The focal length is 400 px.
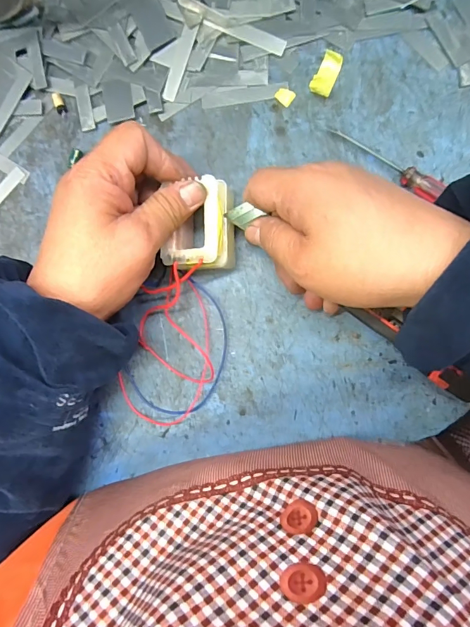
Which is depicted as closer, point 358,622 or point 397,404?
point 358,622

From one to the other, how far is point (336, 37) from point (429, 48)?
66 mm

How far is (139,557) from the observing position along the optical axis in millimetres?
186

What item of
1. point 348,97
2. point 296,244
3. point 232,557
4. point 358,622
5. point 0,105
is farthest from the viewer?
point 0,105

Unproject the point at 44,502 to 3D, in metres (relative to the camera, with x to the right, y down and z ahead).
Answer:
(-0.124, 0.122, 0.258)

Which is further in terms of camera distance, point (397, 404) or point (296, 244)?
point (397, 404)

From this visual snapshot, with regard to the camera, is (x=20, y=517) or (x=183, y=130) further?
(x=183, y=130)

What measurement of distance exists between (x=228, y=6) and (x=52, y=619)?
1.253ft

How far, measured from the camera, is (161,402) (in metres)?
0.307

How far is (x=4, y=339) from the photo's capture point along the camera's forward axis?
222 millimetres

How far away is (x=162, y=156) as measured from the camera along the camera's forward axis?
0.255 metres

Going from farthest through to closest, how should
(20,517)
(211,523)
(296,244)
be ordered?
1. (20,517)
2. (296,244)
3. (211,523)

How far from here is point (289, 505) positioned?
0.607ft

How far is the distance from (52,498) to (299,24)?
0.376 meters

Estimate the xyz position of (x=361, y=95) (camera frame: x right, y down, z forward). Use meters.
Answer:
(0.092, -0.159, 0.291)

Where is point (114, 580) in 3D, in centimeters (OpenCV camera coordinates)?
(-5.3, 11.9, 17.8)

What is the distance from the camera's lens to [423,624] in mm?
128

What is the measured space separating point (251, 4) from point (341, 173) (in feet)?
0.571

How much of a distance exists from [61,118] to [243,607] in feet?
1.128

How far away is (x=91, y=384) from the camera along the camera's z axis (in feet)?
0.805

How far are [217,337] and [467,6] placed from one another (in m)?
0.298

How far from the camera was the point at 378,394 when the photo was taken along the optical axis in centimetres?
28.9

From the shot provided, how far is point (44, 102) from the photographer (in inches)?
12.51
